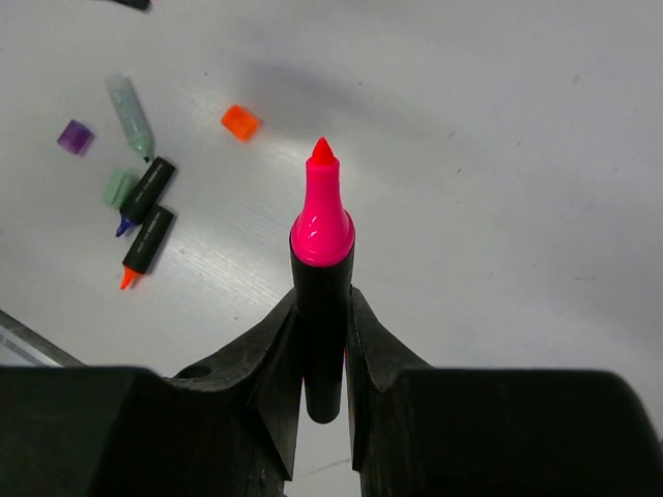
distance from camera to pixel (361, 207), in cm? 40.3 cm.
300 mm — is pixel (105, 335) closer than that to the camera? no
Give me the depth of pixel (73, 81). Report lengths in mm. Somewhere near 459 mm.
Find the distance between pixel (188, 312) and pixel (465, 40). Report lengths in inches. roughly 15.4 in
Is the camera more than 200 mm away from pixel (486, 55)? yes
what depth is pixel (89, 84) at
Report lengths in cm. That's 45.5 cm.
